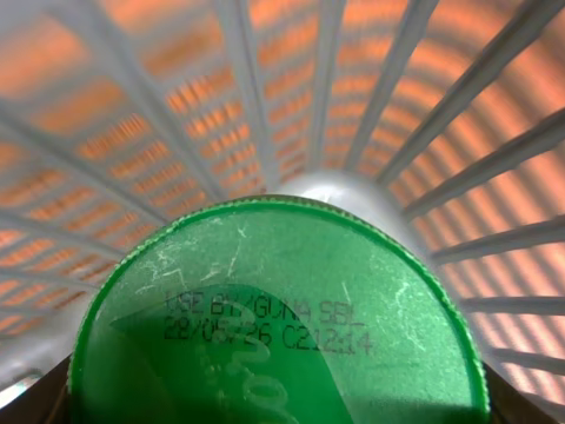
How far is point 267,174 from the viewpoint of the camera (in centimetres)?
26.0

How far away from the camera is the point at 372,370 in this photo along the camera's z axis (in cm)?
6.6

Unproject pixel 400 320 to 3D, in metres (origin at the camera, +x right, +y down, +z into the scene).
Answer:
(0.020, 0.019, 0.067)

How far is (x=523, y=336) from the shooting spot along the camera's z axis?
219 mm

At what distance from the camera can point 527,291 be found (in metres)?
0.200

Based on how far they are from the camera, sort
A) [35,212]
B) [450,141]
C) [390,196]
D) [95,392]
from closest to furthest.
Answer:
1. [95,392]
2. [35,212]
3. [450,141]
4. [390,196]

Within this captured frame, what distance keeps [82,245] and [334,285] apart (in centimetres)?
18.7

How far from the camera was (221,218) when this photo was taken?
70 mm

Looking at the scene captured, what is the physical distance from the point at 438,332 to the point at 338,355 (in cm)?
1.8

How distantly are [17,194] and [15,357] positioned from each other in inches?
7.51

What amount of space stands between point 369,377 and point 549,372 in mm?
205

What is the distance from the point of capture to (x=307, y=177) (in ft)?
0.960

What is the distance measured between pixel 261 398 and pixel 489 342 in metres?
0.240

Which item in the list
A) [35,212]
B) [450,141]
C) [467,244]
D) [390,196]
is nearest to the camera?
[35,212]

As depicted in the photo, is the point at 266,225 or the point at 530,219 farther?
the point at 530,219

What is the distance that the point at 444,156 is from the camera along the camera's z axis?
0.210 metres

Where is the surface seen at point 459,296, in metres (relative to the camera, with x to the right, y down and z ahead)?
(0.118, 0.056, 0.262)

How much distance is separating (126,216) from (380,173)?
172mm

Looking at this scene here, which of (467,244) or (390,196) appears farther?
(390,196)

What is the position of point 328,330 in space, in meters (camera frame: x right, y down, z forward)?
(0.008, 0.020, 0.067)

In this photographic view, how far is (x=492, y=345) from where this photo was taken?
0.252 meters

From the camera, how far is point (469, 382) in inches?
2.59

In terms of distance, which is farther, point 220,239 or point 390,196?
point 390,196
